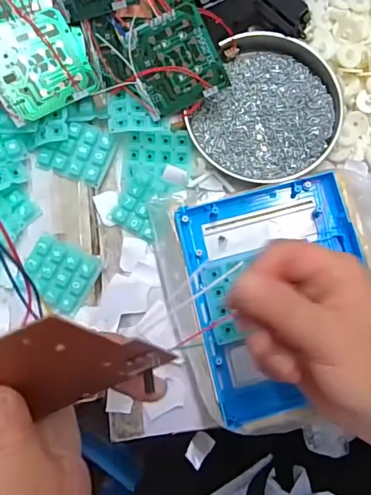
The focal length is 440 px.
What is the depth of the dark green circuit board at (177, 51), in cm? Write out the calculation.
Edges: (147, 21), (189, 107)
Physical span: about 7.9 cm
Span in pixels = sqrt((189 - 147)^2 + (107 - 21)^2) = 96 px
Distance = focal length * physical span / span in pixels = 440 * 7.9 / 96 = 36.2 cm
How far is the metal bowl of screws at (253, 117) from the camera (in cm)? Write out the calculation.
Edges: (183, 117), (344, 116)
Physical span: about 14.5 cm
Span in pixels = sqrt((344 - 183)^2 + (117 - 116)^2) = 161 px
Distance = focal length * physical span / span in pixels = 440 * 14.5 / 161 = 39.6 cm
